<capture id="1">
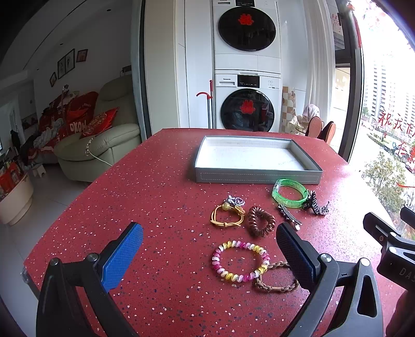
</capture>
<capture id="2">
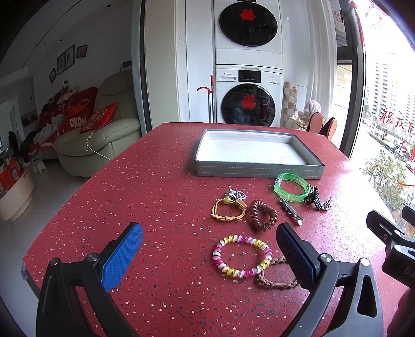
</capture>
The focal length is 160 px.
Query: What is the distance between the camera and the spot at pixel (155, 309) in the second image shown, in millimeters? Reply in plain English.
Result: 121 mm or so.
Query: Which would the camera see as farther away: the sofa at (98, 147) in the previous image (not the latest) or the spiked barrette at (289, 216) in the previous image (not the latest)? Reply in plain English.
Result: The sofa, by depth.
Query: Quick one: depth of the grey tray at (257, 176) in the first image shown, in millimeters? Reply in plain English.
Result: It's roughly 315 mm from the lens.
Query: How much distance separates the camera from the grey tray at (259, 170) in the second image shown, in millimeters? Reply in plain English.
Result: Maybe 310 mm.
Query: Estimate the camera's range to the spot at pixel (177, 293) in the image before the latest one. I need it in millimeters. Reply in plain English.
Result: Close to 147 mm.
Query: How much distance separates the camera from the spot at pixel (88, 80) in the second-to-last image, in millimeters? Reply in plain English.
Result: The camera is 1686 mm from the spot at pixel (88, 80) in the second-to-last image.
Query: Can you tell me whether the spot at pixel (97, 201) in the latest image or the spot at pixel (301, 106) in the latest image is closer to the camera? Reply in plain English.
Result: Pretty sure it's the spot at pixel (97, 201) in the latest image.
